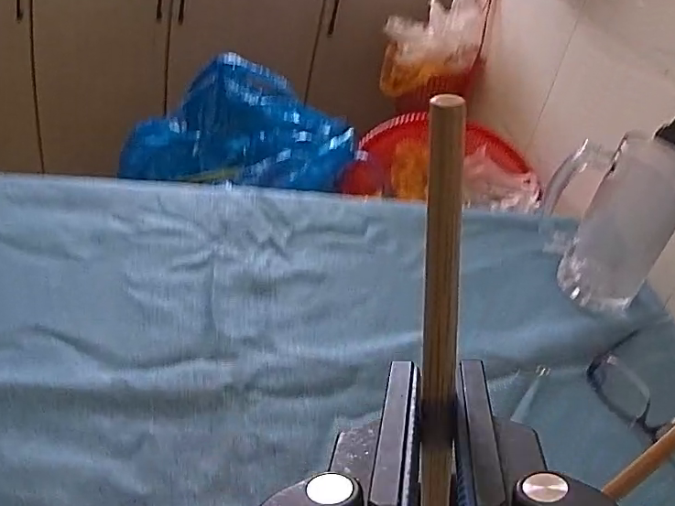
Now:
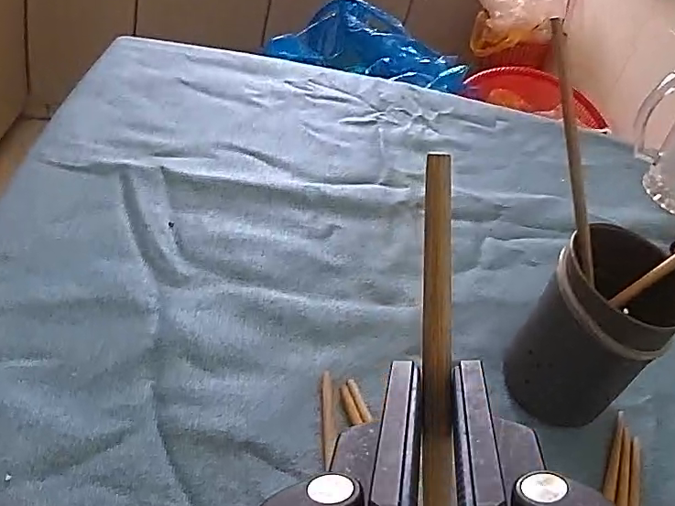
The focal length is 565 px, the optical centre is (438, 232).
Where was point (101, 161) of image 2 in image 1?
out of view
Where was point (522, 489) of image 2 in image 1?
on the gripper
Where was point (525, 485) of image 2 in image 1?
on the gripper
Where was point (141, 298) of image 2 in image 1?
out of view
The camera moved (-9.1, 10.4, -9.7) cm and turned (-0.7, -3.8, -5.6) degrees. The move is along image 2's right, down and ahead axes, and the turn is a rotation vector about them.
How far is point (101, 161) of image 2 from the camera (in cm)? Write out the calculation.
Same point in image 1: out of view, so can't triangulate
Depth: about 35.8 cm
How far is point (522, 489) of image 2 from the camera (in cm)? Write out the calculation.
Same point in image 1: it moves with the camera, so can't triangulate
Depth: about 7.8 cm
